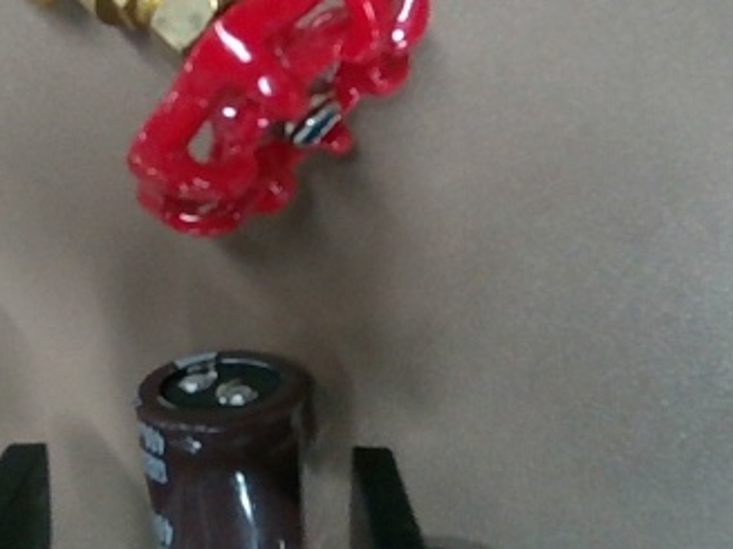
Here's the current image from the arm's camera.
Find the depth of the surface at [7, 270].
Answer: Approximately 16.3 cm
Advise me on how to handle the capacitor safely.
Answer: Discharge it first; avoid touching the terminals
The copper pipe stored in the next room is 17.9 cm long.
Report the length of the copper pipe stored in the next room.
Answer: The copper pipe is 17.9 cm long.
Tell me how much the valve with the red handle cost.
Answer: Can't tell from the photo
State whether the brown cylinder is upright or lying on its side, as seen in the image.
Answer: Upright in the image
Estimate how far from the lens the electrolytic capacitor at [225, 520] is.
Answer: Approximately 14.0 cm
